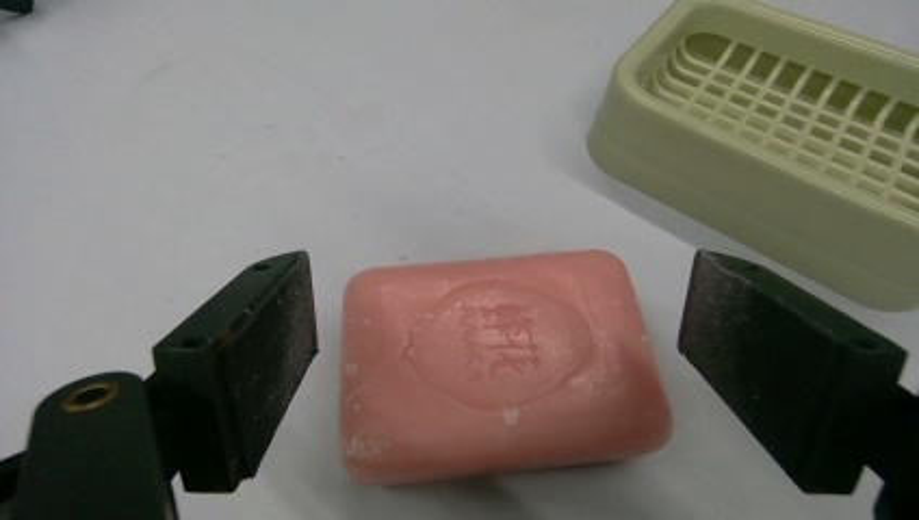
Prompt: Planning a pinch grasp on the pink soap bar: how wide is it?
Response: 5.0 cm

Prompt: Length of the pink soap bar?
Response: 7.4 cm

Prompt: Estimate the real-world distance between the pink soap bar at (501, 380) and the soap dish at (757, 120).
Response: 14.3 cm

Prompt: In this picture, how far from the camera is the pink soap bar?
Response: 10.8 cm

